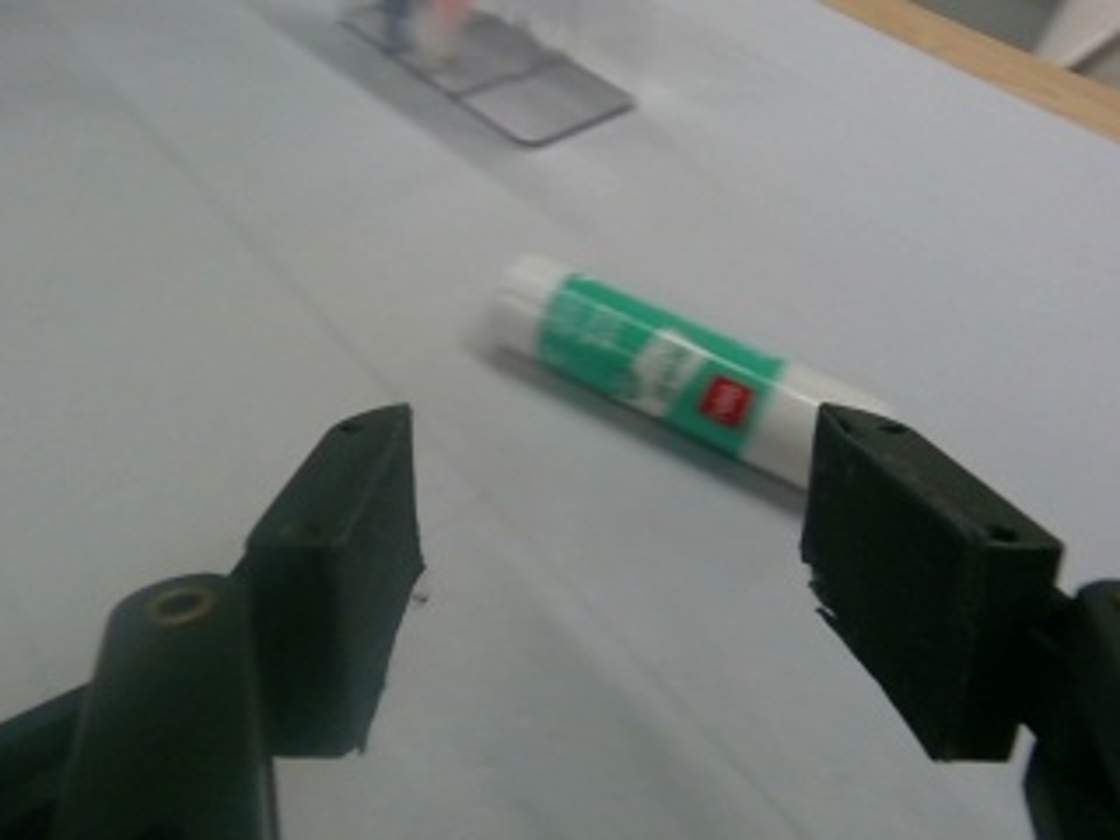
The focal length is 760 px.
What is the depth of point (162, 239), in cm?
22.6
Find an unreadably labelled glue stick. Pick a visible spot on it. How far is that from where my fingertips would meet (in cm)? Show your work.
Where the fingertips would meet: at (604, 463), depth ≈ 11.2 cm
Unreadably labelled glue stick: at (719, 390), depth ≈ 17.4 cm
Forward = object depth − fingertip depth = 17.4 − 11.2 = 6.2 cm
Right of the fingertips ≈ 3.1 cm
Down from the fingertips ≈ -1.3 cm
Distance = √(forward² + right² + down²) = √(6.2² + 3.1² + (-1.3)²) = 7.1 cm
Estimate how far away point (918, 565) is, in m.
0.07
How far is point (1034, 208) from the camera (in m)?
0.27
